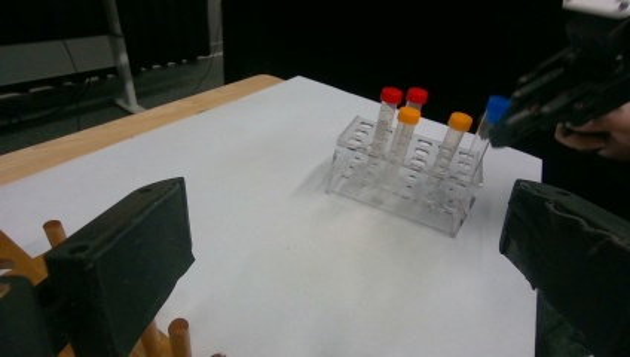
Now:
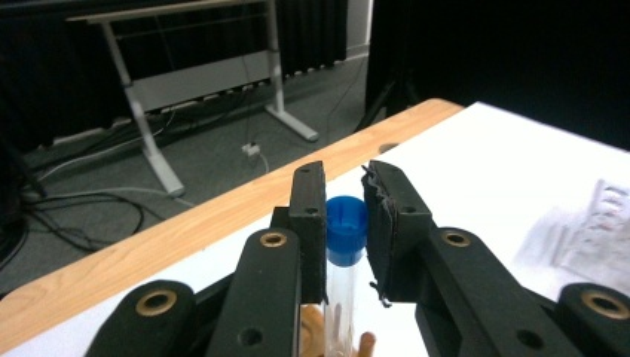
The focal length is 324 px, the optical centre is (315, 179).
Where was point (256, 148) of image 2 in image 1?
hidden
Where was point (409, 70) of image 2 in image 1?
[264, 62]
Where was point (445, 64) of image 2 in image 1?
[294, 56]
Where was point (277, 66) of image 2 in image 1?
[122, 53]
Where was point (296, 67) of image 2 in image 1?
[153, 61]
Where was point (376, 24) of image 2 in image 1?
[227, 14]
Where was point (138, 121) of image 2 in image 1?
out of view
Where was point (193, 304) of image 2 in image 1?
on the gripper
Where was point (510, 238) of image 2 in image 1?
[297, 176]
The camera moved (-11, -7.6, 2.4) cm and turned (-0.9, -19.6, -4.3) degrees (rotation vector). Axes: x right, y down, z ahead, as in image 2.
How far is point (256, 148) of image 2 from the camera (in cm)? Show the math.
In image 1: hidden, so can't triangulate
Depth ≈ 165.6 cm
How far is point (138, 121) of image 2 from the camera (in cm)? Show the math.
In image 1: out of view, so can't triangulate
Depth ≈ 149.9 cm
